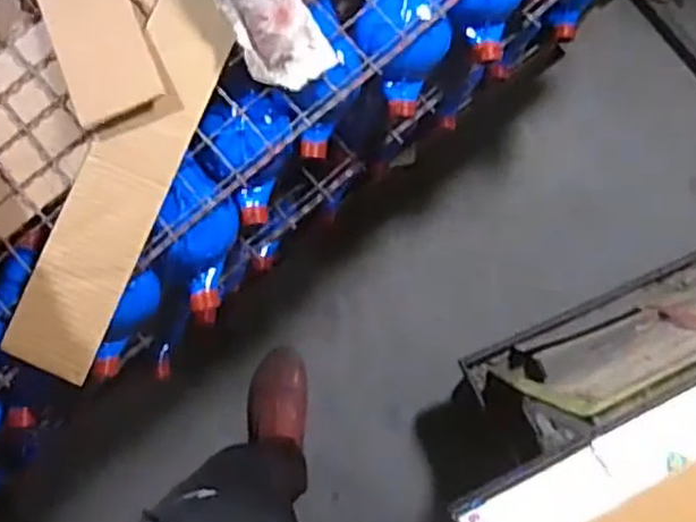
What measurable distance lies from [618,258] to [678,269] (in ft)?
0.52

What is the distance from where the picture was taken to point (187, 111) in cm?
57.5

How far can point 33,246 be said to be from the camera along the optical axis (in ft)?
1.96

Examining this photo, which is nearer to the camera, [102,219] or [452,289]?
[102,219]

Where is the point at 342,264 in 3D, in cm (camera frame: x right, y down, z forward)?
(-1.2, 0.4, 126.1)

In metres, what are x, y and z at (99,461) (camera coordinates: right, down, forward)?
(-0.403, 0.320, 1.184)

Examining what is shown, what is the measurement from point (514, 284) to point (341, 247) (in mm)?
302

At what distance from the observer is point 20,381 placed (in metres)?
0.58

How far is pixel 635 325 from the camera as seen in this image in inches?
41.11

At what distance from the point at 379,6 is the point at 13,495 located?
0.93m

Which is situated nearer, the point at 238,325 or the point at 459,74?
the point at 459,74

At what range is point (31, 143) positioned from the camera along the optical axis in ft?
1.89

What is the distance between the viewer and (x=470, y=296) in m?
1.30

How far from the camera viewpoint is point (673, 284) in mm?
1087

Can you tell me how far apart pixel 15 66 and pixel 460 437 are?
0.87 m

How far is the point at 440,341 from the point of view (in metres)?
1.31

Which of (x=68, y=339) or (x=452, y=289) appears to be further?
(x=452, y=289)

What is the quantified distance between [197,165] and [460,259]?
76.1cm

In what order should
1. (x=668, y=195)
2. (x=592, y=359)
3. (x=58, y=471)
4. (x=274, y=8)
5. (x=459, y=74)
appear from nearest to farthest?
(x=274, y=8)
(x=459, y=74)
(x=592, y=359)
(x=58, y=471)
(x=668, y=195)

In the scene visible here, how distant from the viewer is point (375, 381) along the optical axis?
1298 millimetres

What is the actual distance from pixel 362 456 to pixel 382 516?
10.2 cm

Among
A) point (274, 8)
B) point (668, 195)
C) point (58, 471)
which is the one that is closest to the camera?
point (274, 8)

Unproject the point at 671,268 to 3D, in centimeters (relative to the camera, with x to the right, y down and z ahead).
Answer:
(46.3, 0.6, 112.5)
